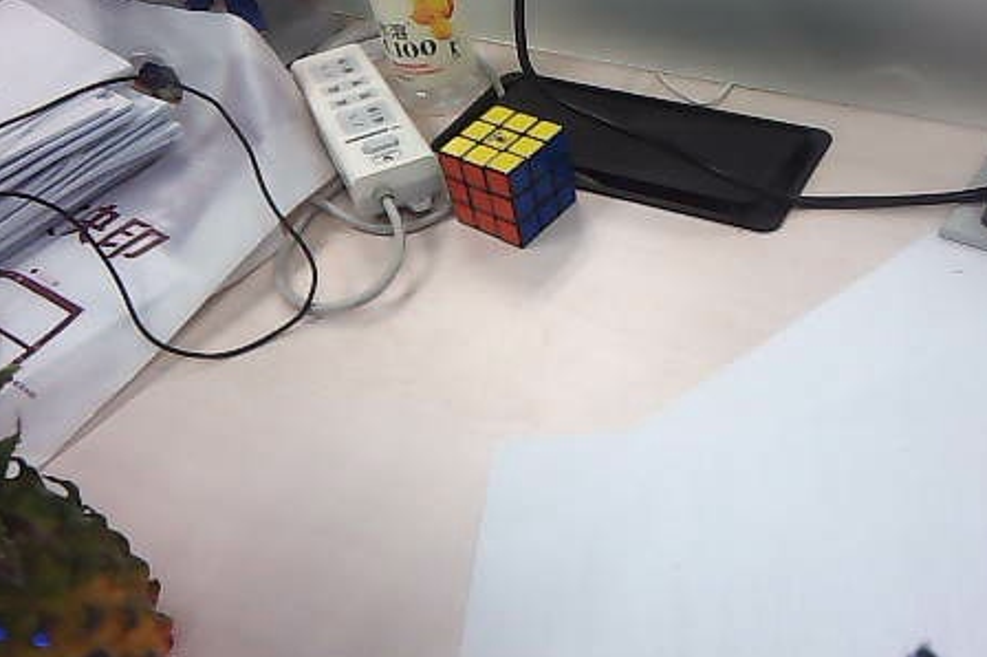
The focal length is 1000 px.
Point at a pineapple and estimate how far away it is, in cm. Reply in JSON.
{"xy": [12, 583], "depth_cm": 34.3}
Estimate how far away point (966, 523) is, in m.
0.448
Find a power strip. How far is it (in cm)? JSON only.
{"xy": [380, 153], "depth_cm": 64.3}
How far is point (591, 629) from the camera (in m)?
0.431
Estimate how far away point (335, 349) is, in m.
0.578
